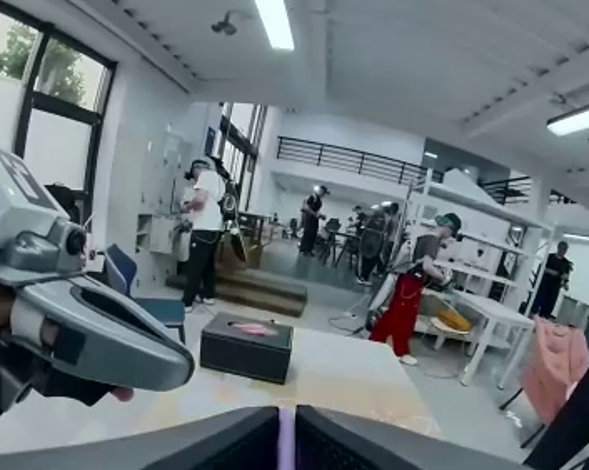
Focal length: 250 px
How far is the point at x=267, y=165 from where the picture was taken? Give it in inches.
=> Looks like 203.3 inches.
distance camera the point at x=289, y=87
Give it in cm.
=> I'd estimate 334.9 centimeters.
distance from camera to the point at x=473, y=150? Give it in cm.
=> That's 314.2 centimeters.
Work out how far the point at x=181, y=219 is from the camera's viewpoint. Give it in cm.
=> The camera is 300.7 centimeters from the point at x=181, y=219.
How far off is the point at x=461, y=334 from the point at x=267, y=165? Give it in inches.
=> Straight line: 174.9 inches.
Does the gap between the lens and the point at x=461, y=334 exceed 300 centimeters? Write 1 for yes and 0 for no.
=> 0
